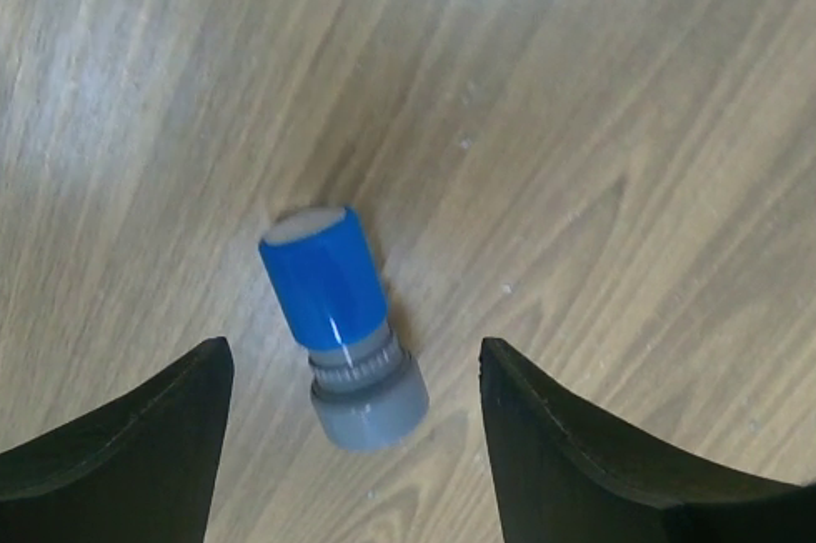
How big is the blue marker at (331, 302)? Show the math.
True span ≈ 6.8 cm
Edges: (296, 212), (388, 444)
Apparent span = √((388 - 296)² + (444 - 212)²) = 250 px
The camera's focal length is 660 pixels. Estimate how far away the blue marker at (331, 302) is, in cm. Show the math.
Depth = focal length · true span / apparent span = 660 · 6.8 / 250 = 18.0 cm
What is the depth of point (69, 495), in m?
0.071
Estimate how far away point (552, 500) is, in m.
0.086
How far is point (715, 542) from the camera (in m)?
0.048
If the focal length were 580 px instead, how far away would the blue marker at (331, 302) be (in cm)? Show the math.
Depth = focal length · true span / apparent span = 580 · 6.8 / 250 = 15.8 cm
